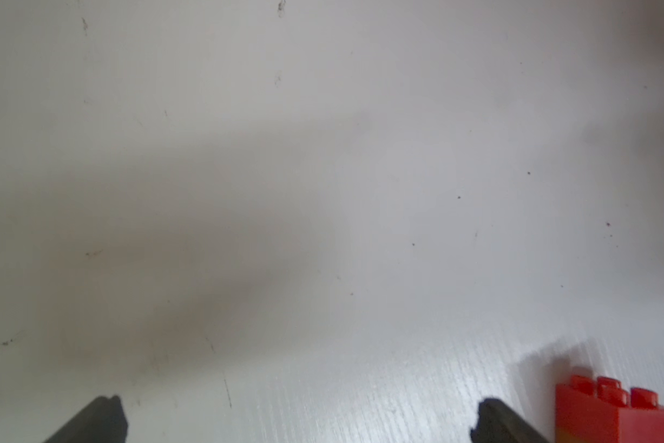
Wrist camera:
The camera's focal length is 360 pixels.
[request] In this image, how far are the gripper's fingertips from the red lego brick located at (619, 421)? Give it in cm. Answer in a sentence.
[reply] The gap is 15.5cm.
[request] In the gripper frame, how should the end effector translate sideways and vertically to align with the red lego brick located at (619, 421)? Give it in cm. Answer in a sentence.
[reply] It's 13.9cm right and 5.8cm down in the gripper's frame.
